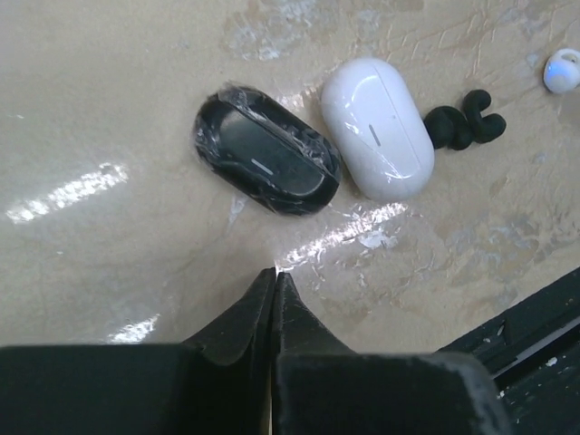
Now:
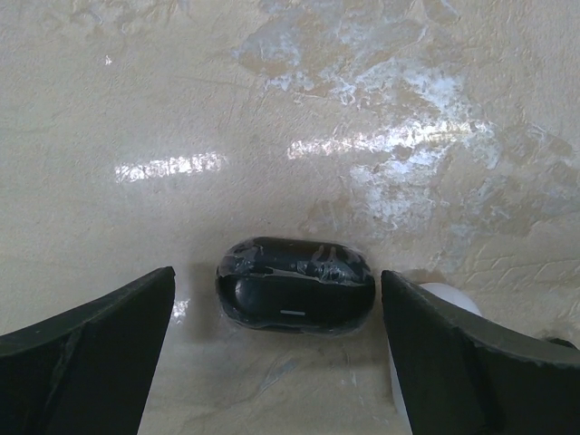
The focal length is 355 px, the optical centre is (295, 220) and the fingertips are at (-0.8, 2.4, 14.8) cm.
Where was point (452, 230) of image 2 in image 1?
[360, 17]
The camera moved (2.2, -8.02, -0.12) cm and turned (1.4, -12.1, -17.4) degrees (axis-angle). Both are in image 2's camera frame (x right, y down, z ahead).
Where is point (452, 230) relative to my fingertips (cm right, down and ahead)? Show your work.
Match in image 1: (360, 17)
Lens distortion: small
With the camera's turn undone = (360, 17) rotated by (-1.4, 12.1, 17.4) degrees = (502, 54)
Disparity in y = 54 - 230 = -176 px
Pixels from centre = 54 - 220 = -166 px
Depth = (focal length · move down - pixels from centre · move ahead) / disparity = (355 · (-8.02) - (-166) · (-0.12)) / (-176) = (-2847.1 - 19.92) / (-176) = -2867.02 / (-176) = 16.3 cm
Right of the camera = (x - centre x) · depth / focal length = (452 - 295) · 16.3 / 355 = 7.2 cm
Down from the camera = (y - centre y) · depth / focal length = (230 - 220) · 16.3 / 355 = 0.5 cm
Offset = (right, down, depth) - fingertips = (7.2, 0.5, 16.3) - (-0.8, 2.4, 14.8) = (8.0, -1.9, 1.5) cm
Between the fingers? no
